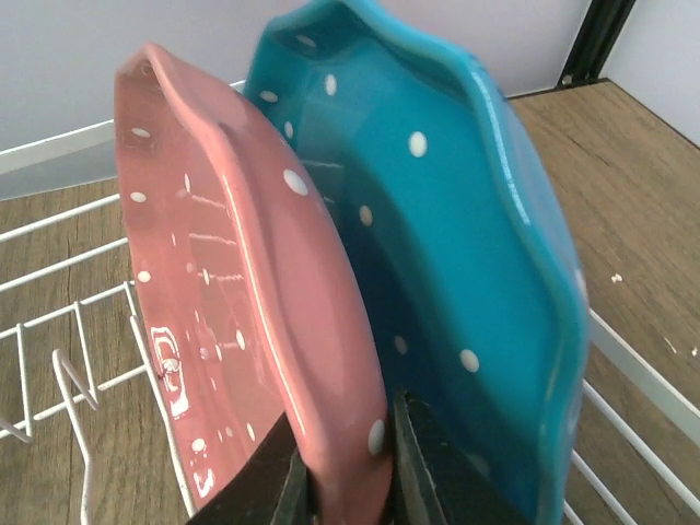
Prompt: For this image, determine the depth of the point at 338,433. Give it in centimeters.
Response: roughly 7.1 centimeters

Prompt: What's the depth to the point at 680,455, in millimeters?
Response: roughly 223 millimeters

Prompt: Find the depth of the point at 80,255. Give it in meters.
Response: roughly 0.292 meters

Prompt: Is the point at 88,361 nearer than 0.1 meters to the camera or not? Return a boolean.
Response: false

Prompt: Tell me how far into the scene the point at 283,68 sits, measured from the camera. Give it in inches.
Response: roughly 5.7 inches

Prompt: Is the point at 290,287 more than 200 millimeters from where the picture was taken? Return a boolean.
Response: false

